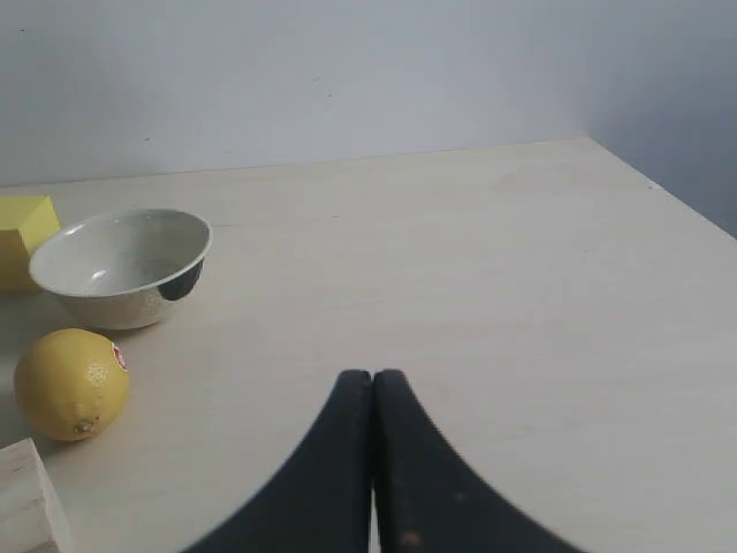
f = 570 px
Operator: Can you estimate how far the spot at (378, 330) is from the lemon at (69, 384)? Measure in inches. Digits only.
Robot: 8.0
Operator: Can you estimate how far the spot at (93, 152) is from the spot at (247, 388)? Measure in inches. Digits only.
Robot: 16.0
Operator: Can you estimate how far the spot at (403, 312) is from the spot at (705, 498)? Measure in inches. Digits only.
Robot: 8.7
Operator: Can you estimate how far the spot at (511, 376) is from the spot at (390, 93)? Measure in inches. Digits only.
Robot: 15.7
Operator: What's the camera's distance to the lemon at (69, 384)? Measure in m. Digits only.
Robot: 0.312
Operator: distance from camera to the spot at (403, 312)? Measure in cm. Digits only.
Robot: 44.0
